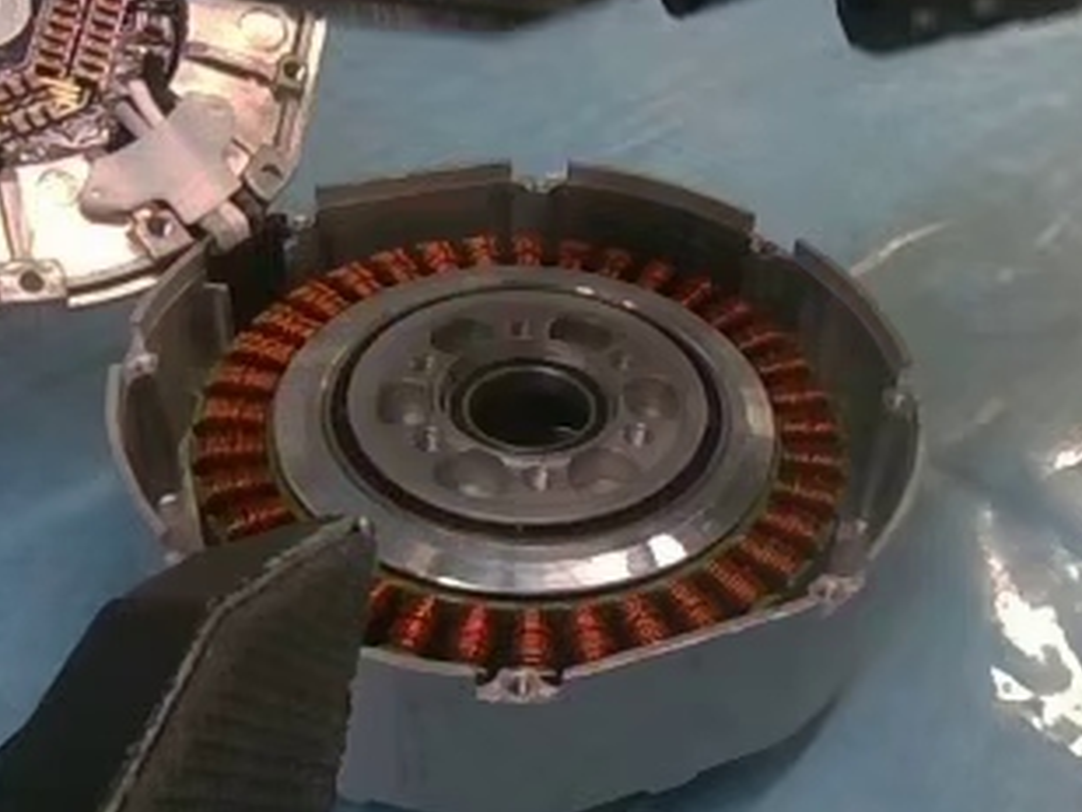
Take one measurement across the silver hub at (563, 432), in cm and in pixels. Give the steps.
Physical size ≈ 5.8 cm
Edges: (278, 432), (772, 432)
Apparent size = 772 - 278 = 494 px
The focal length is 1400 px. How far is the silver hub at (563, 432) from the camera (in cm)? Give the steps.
Depth = focal length × physical size / apparent size = 1400 × 5.8 / 494 = 16.4 cm
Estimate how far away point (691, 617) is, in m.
0.15
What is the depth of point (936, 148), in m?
0.31
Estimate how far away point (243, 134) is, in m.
0.19
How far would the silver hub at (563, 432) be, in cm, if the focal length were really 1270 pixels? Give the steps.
Depth = focal length × physical size / apparent size = 1270 × 5.8 / 494 = 14.9 cm
